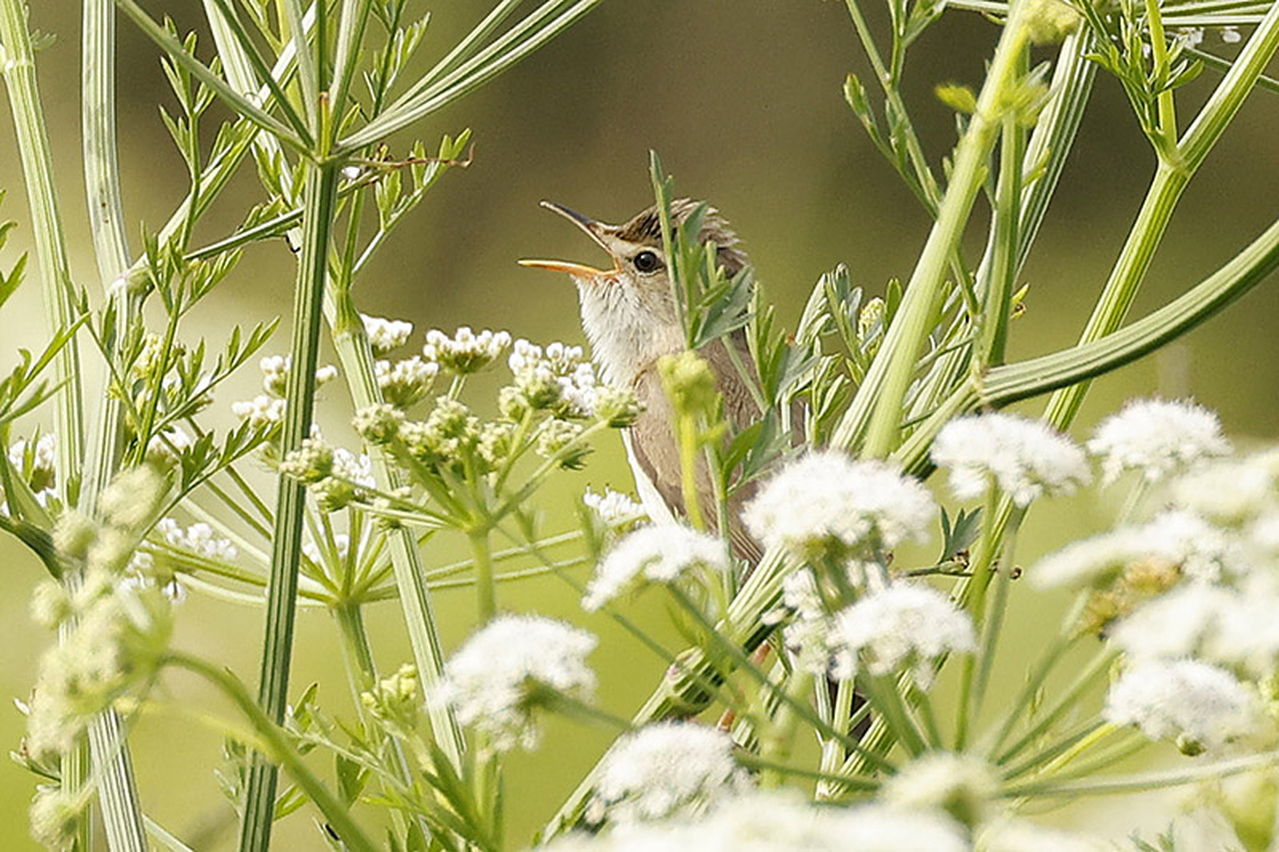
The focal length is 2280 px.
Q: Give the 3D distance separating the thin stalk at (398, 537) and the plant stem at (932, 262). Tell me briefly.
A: Somewhere around 9.2 cm.
